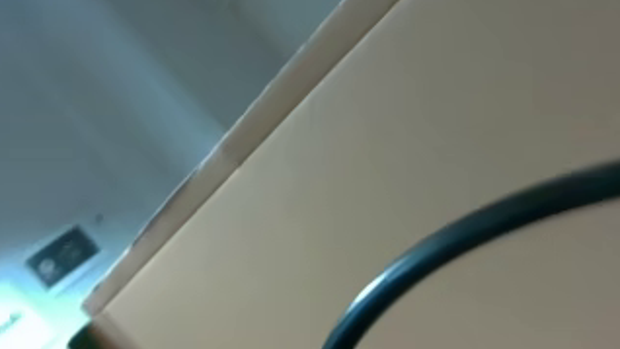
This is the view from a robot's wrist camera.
What's the range from the camera to the spot at (209,12)? Measure in m.
2.97 m
Would the spot at (550,155) be more than 0.2 m from the camera in this shot? Reply YES or NO.
YES
The spot at (264,131) closer than 0.3 m to the lens? Reply YES or NO.
NO
Estimate, in the real 3D scene, the distance from the spot at (80,250) to the spot at (209,12). Measure in m.
1.23 m
Depth reading at the spot at (82,34)? Measure in m.
2.81 m
Not the pixel distance, the real one: how far is the spot at (264,131) from the spot at (244,346)? Measure in m.
0.33 m
